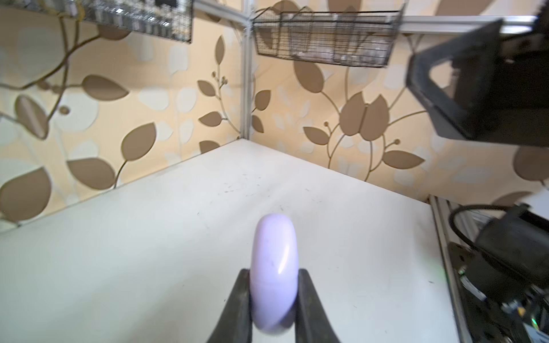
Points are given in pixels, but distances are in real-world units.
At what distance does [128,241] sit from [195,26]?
558 mm

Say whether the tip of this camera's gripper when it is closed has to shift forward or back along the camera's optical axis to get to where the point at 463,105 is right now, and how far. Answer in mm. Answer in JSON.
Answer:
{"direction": "forward", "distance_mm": 17}

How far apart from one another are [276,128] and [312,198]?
394 millimetres

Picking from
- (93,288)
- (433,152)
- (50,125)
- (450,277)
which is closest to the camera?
(93,288)

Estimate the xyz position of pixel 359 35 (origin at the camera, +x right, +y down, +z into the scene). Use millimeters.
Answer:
(229, -343, 514)

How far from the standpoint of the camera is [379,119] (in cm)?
60.6

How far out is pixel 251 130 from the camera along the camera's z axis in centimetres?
88.9

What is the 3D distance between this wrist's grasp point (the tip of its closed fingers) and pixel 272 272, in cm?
2.5

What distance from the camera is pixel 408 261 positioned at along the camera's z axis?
373mm

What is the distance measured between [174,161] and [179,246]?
0.357m

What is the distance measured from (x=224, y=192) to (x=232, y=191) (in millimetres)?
20

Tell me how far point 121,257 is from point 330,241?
38.5 centimetres

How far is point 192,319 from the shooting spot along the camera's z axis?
0.258 metres

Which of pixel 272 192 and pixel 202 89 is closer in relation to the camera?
pixel 272 192

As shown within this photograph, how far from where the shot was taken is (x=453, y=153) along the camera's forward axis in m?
0.536

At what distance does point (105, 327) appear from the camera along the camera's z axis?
24.4cm

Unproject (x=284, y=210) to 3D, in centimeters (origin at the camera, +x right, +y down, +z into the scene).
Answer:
(2.4, 8.9, 46.6)

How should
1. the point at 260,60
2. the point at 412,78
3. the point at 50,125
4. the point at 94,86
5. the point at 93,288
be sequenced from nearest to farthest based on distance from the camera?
the point at 412,78
the point at 93,288
the point at 50,125
the point at 94,86
the point at 260,60

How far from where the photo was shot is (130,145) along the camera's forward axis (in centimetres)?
50.5

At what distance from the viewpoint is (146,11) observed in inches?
12.49

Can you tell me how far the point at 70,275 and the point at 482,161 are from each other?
0.912 metres

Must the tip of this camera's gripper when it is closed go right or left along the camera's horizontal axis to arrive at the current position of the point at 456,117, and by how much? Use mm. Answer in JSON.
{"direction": "right", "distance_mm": 107}

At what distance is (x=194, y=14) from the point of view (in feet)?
1.787

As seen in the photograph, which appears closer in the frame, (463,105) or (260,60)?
(463,105)

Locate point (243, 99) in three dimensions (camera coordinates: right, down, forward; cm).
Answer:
(-13.1, -28.5, 81.7)

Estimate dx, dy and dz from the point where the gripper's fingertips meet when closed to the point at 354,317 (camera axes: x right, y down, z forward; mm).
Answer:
(119, 150, 187)

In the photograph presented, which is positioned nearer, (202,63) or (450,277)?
(450,277)
